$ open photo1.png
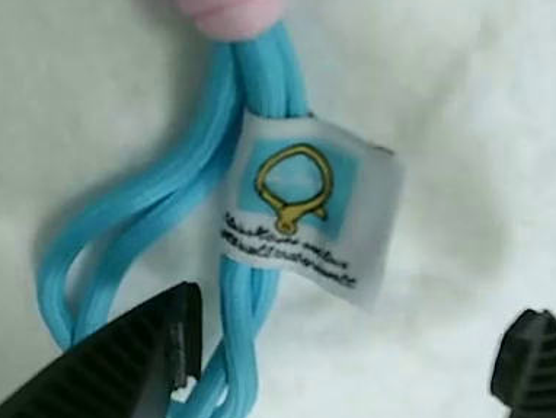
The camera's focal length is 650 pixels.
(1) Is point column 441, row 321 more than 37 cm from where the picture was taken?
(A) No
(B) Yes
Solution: A
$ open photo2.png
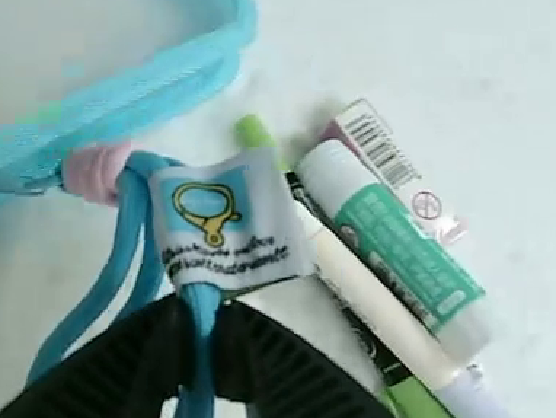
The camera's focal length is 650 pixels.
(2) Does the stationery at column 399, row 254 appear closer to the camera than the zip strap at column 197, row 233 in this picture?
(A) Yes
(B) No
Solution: B
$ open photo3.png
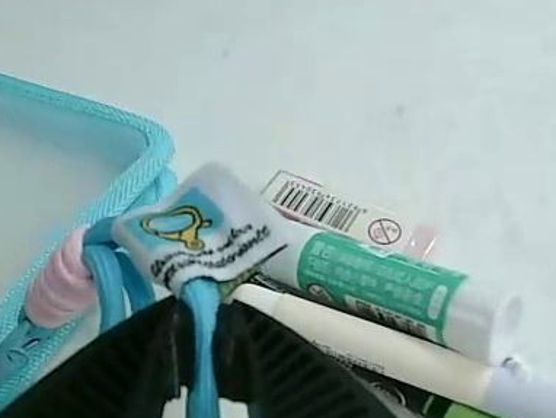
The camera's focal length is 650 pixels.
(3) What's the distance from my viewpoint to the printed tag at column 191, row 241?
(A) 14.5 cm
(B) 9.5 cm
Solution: A
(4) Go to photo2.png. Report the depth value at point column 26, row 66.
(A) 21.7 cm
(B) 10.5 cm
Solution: A
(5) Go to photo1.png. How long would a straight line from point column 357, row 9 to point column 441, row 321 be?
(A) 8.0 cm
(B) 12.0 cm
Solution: A
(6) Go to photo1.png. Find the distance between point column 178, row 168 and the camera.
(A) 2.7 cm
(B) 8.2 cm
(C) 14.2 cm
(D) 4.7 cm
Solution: C
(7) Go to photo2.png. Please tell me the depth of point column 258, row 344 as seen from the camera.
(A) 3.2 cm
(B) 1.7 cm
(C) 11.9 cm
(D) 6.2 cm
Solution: C
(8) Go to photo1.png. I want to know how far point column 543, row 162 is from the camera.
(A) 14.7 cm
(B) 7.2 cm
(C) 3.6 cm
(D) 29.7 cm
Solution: A
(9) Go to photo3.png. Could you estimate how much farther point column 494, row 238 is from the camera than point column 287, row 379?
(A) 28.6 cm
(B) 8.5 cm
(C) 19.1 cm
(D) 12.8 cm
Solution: D
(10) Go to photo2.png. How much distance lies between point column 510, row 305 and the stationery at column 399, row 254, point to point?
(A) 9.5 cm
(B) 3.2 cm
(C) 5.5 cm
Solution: C
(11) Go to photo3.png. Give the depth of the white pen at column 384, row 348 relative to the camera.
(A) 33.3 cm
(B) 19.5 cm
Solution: B
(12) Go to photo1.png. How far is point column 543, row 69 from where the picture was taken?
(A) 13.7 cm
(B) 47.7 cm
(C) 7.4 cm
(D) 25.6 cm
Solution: A
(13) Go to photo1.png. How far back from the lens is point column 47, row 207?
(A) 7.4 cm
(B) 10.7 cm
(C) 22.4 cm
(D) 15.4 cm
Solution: D
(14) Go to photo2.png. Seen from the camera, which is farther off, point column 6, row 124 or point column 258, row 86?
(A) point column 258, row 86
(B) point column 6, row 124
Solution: A
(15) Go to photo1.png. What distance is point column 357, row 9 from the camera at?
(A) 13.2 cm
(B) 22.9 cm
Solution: A
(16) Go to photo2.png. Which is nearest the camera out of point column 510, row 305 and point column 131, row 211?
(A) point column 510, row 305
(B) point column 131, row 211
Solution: B
